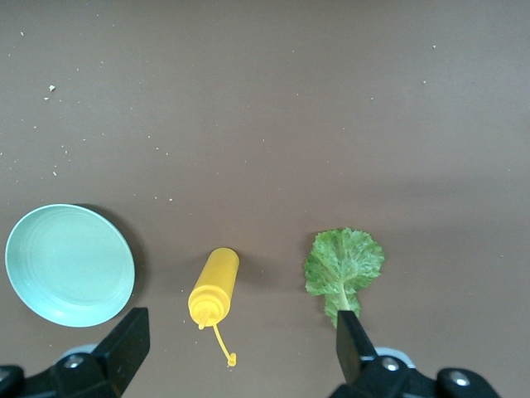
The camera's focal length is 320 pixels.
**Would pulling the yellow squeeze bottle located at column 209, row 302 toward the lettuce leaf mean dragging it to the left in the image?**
No.

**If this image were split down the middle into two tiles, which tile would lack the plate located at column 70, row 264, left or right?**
Right.

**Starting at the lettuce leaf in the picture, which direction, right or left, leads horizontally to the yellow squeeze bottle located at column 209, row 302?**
Left.

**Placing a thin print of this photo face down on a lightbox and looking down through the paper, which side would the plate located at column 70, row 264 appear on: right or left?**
Right.

